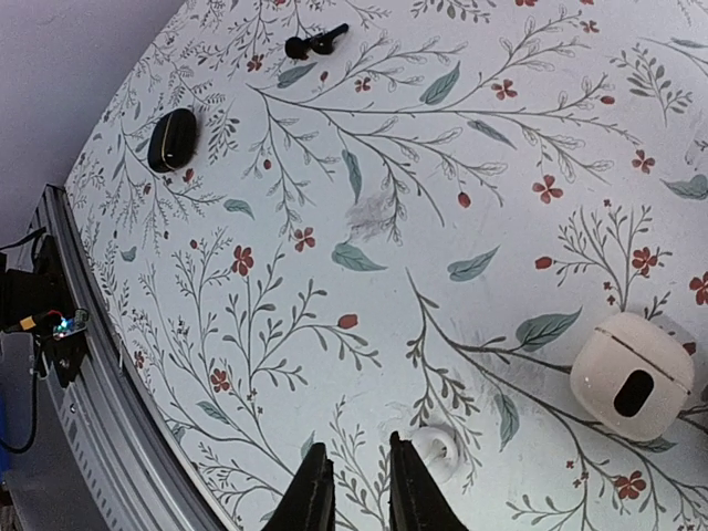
Point 483,433 is at a depth of 153 millimetres.
From the look of it, point 470,475 is 151 millimetres from the camera.
Point 466,414 appears at a camera distance of 158 millimetres.
Straight-line distance, point 483,433 to point 104,482: 334 millimetres.
Along the camera's viewing axis, point 346,340 is 190 millimetres out.
The camera is separated from point 388,210 by 195 millimetres.
Point 638,177 has a depth from the camera of 143 millimetres.
Seen from the camera, point 104,482 lies at a depth of 255 millimetres.
